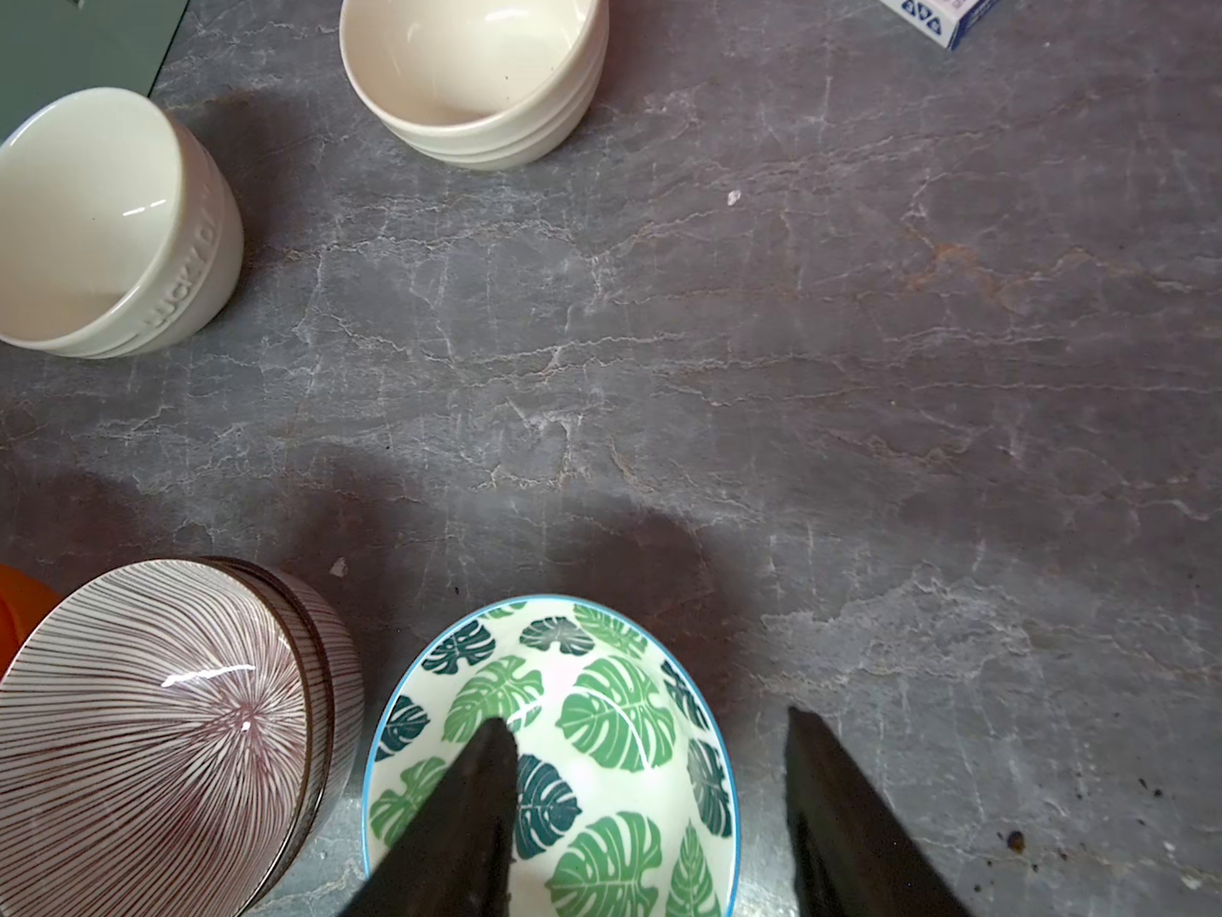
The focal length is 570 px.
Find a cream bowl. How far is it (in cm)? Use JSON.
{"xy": [101, 218], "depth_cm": 29.3}
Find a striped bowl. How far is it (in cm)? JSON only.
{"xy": [170, 730], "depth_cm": 22.2}
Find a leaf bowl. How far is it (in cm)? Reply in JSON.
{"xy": [625, 862], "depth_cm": 20.7}
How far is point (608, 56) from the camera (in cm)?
29.3
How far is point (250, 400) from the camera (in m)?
0.29
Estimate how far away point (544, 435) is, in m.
0.26
